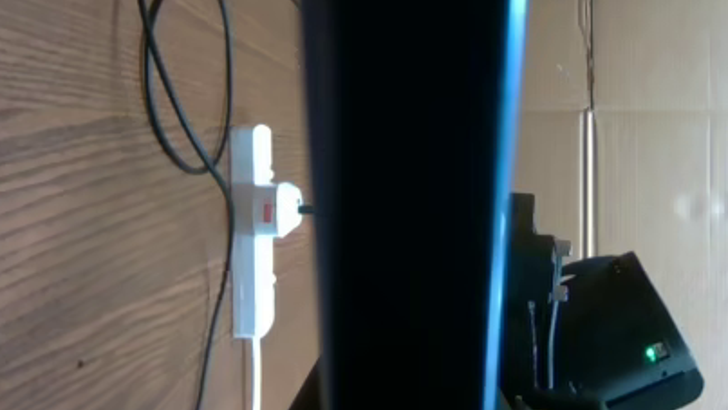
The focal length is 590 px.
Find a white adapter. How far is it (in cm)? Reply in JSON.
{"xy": [268, 203], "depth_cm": 54.5}
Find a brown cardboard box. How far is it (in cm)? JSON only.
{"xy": [721, 85], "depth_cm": 92.7}
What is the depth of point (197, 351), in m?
0.480
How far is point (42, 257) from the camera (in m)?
0.295
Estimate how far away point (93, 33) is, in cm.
34.1
